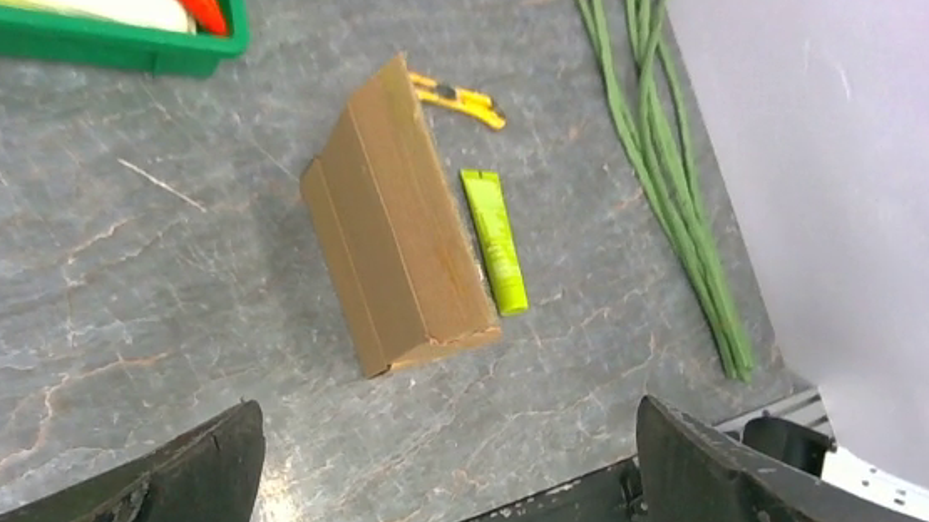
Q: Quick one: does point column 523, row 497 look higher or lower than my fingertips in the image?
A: lower
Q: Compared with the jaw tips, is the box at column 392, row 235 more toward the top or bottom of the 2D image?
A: top
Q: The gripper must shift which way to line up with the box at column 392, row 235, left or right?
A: left
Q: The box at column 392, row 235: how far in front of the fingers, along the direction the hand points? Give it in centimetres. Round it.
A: 25 centimetres
